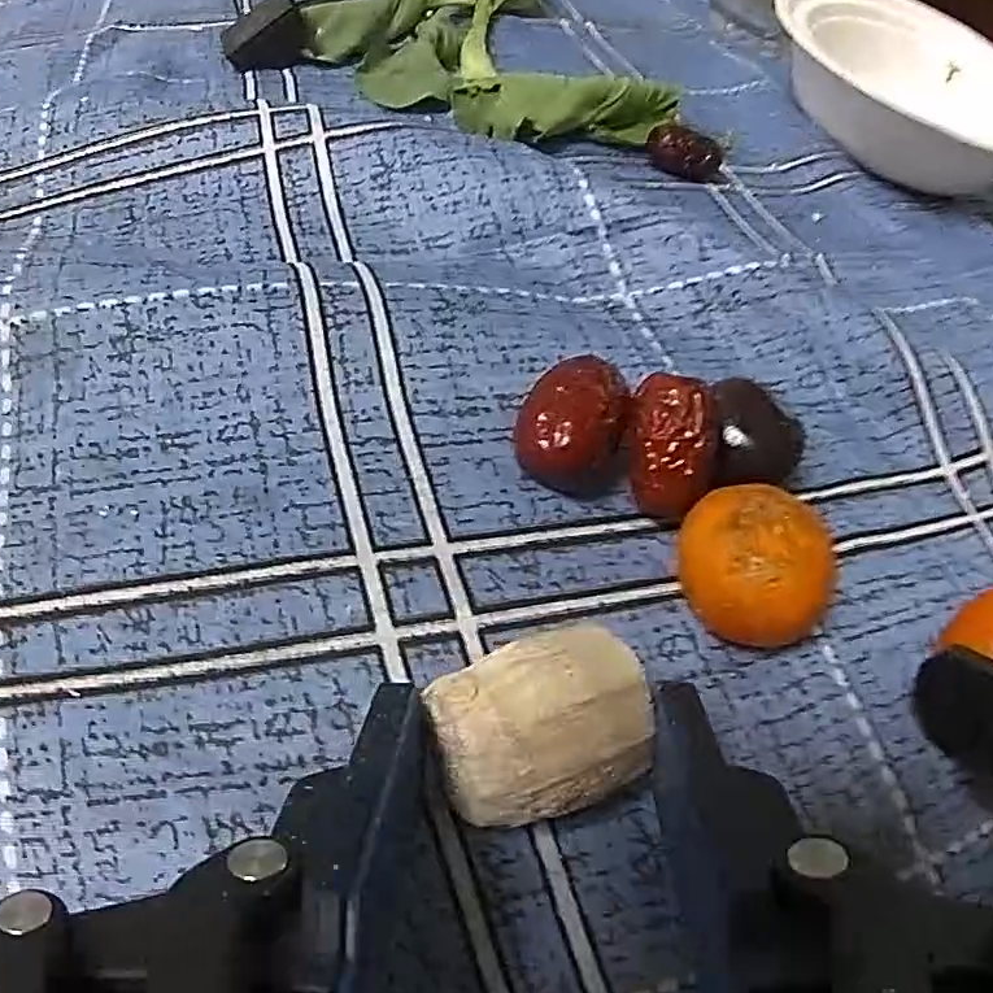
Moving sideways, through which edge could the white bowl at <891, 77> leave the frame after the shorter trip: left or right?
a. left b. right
b
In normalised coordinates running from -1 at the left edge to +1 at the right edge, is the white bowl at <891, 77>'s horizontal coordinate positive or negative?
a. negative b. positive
b
